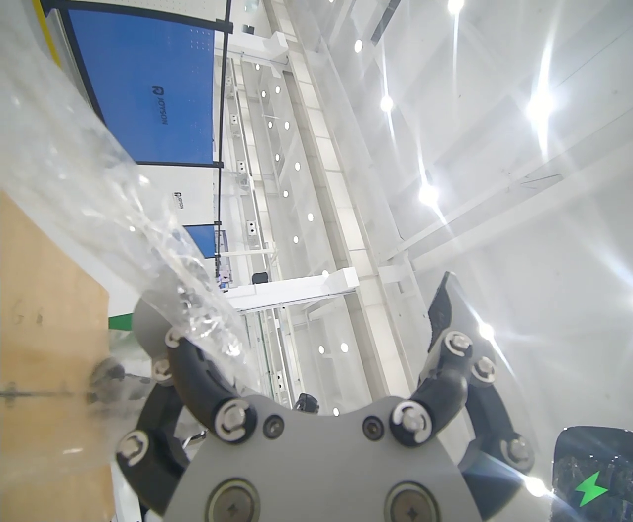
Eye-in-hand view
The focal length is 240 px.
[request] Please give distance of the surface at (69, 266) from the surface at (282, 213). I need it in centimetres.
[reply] Roughly 813cm.
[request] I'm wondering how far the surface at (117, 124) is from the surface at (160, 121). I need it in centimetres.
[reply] Just about 36cm.
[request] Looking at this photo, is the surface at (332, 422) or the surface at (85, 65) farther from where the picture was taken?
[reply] The surface at (85, 65) is farther.
